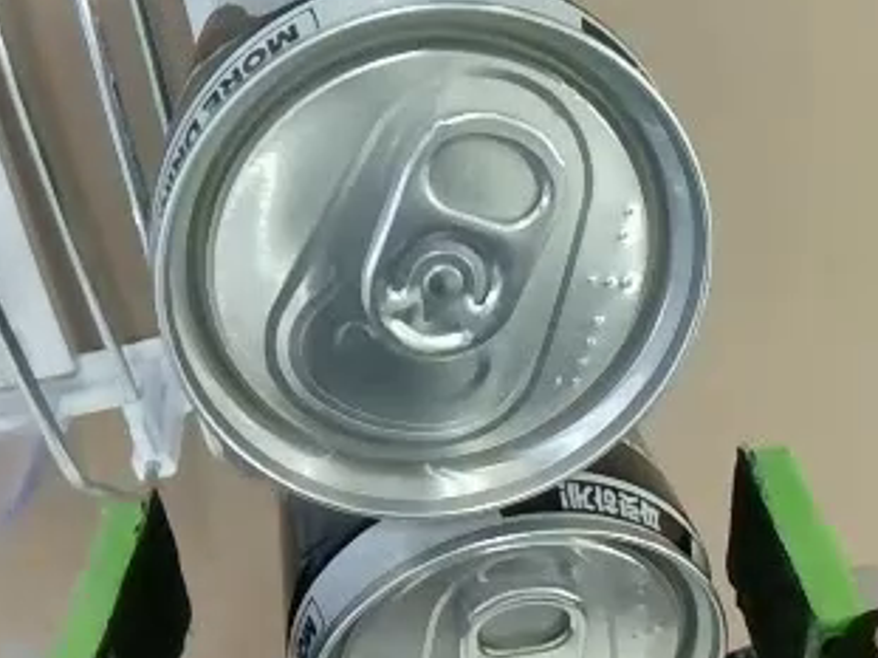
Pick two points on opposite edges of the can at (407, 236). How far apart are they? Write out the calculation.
Actual size ≈ 5.5 cm
Endpoints: (243, 459), (577, 7)
Apparent size = √((577 − 243)² + (459 − 7)²) = 562 px
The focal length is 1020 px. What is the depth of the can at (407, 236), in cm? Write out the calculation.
Distance from the camera = focal length × actual size / apparent size = 1020 × 5.5 / 562 = 10.0 cm
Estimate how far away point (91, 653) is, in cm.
10.4
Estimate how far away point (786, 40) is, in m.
0.251
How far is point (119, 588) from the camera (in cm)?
11.4
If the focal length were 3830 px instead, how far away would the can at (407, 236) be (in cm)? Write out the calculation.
Distance from the camera = focal length × actual size / apparent size = 3830 × 5.5 / 562 = 37.5 cm
